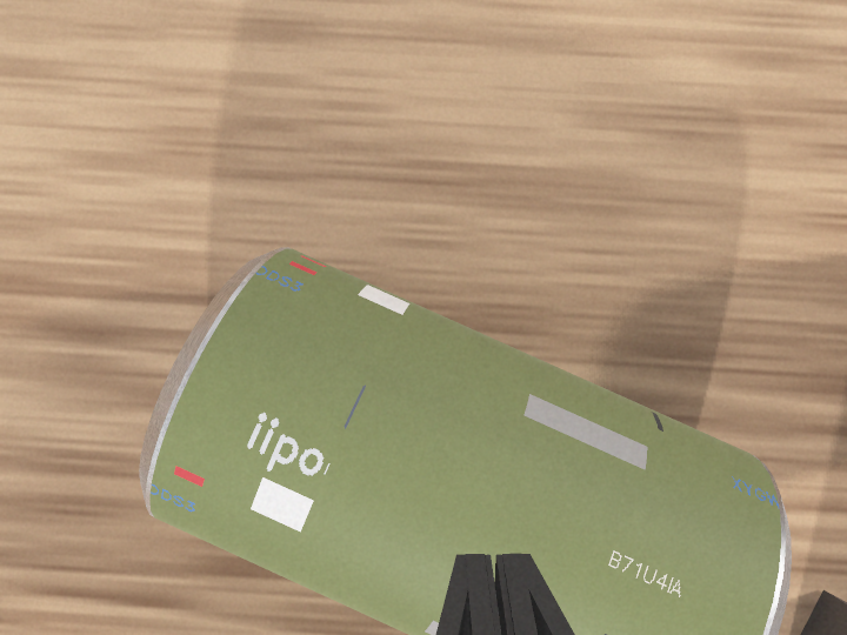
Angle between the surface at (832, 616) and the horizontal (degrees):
90
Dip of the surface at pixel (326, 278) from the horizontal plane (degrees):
66
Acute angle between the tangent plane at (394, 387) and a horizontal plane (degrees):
30
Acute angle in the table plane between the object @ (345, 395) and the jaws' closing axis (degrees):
25
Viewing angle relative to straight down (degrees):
2
